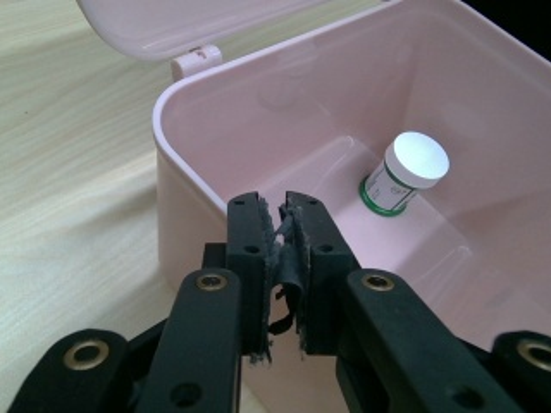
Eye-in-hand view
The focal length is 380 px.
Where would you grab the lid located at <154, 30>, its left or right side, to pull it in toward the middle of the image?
right
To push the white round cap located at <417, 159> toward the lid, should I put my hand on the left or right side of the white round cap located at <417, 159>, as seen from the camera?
right
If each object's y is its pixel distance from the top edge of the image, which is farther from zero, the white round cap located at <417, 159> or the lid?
the white round cap
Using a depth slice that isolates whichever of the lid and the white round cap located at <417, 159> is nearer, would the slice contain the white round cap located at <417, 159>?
no
